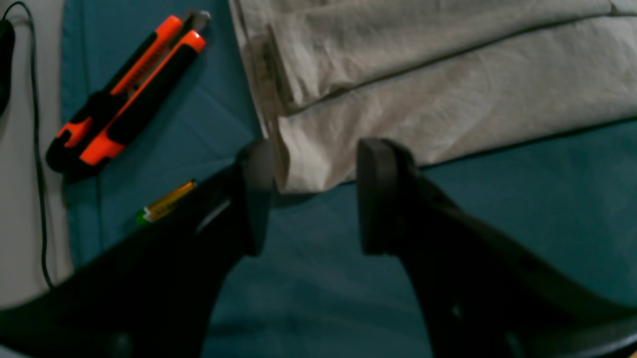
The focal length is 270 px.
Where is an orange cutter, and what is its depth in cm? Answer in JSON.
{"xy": [102, 128], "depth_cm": 19.3}
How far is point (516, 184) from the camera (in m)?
0.187
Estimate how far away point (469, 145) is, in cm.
18.9
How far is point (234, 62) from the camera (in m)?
0.210
